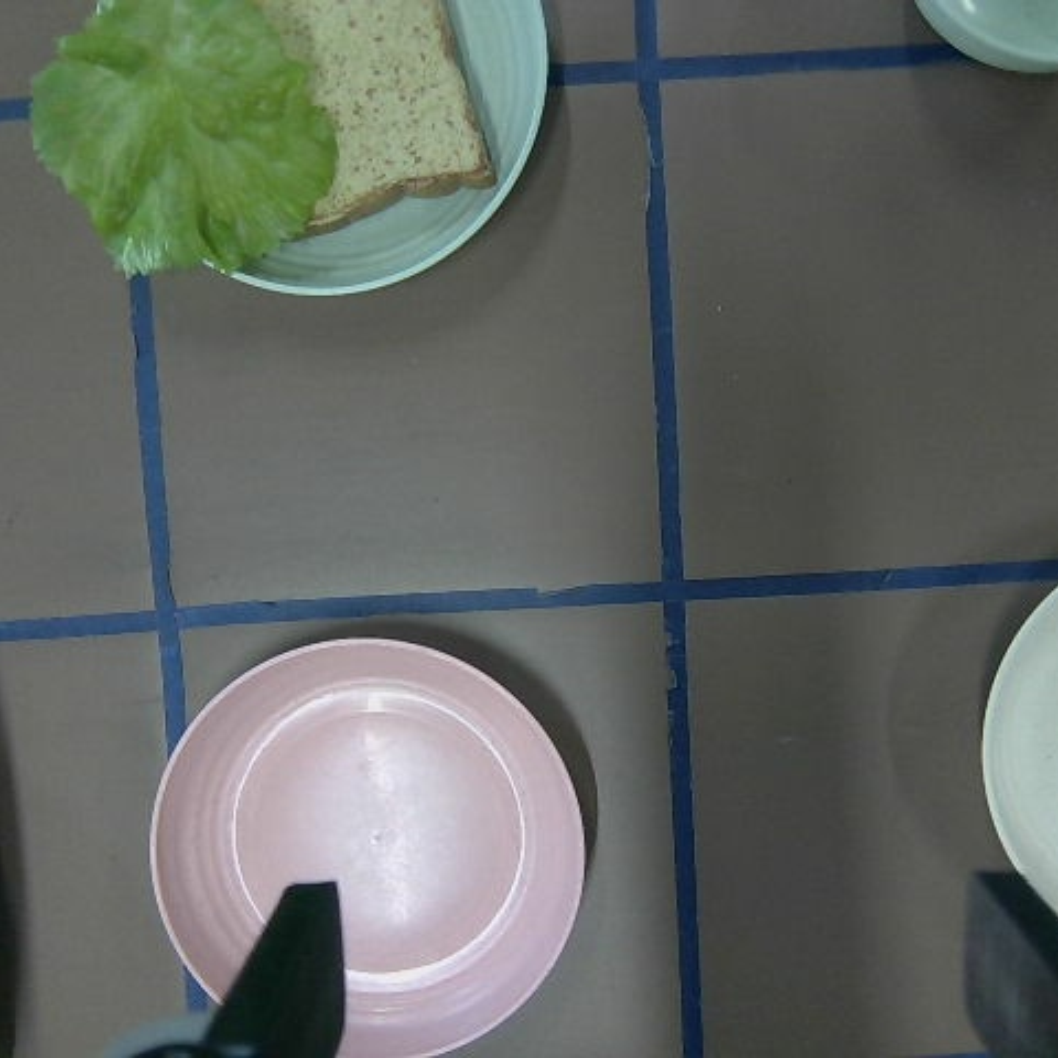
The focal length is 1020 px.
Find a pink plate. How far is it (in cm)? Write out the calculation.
Position in the image: (366, 838)
Edge pixels: (173, 756), (569, 933)
Span in pixels = √((569 - 173)² + (933 - 756)²) = 434 px
True span ≈ 20.4 cm
Depth = focal length × true span / span in pixels = 1020 × 20.4 / 434 = 47.9 cm
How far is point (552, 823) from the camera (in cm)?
49.0
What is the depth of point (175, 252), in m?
0.44
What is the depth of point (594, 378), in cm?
48.5
